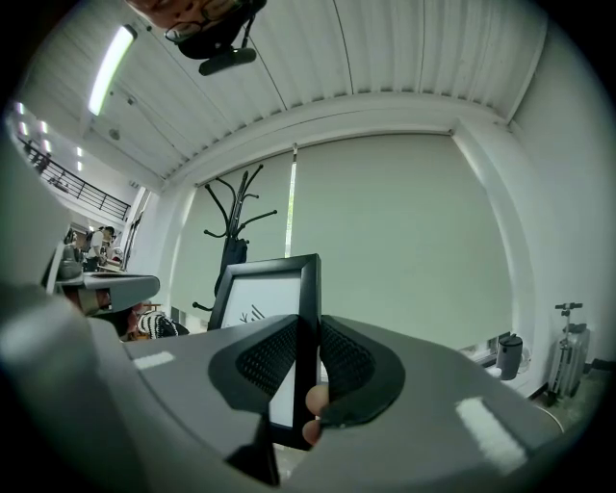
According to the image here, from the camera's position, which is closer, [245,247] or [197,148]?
[245,247]

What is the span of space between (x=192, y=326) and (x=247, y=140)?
2463mm

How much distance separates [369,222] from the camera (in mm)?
972

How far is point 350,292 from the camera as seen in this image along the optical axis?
88.5 cm

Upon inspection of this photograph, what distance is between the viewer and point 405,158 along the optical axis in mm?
1018

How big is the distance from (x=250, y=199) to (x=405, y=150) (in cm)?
157.3

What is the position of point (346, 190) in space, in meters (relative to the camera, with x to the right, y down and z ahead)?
(0.286, -0.434, 1.097)

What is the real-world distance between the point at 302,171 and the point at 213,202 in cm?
122.4

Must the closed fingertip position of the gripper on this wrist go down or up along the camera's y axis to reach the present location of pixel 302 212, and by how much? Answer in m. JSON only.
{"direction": "up", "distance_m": 0.315}

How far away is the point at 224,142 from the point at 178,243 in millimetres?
1532

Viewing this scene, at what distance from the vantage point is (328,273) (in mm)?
962

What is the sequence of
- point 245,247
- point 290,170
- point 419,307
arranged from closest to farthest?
point 245,247 < point 419,307 < point 290,170

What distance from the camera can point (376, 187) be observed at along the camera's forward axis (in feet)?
3.37

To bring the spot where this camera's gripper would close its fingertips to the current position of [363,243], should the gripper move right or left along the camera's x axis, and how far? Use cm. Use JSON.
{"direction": "right", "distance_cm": 36.8}

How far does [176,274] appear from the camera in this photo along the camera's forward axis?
1.51 m

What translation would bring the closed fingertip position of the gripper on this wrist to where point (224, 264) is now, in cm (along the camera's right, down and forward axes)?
(-33.5, 2.7, 42.2)

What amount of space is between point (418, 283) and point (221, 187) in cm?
226.6

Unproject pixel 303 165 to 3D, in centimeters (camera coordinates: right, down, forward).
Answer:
(-6.4, -77.8, 131.3)

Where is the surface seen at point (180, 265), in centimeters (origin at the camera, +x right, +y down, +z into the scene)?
(-170.8, 27.4, 152.1)

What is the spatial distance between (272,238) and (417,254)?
42.37 inches

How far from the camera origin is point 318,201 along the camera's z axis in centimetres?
114.3

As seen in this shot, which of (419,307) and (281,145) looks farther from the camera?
(281,145)

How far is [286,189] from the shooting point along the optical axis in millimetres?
1288

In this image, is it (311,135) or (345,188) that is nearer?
(345,188)

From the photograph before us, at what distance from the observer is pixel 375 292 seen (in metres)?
0.84

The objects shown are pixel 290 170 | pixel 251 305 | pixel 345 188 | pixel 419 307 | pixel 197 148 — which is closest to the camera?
pixel 251 305

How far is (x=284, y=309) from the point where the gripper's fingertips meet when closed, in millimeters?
17
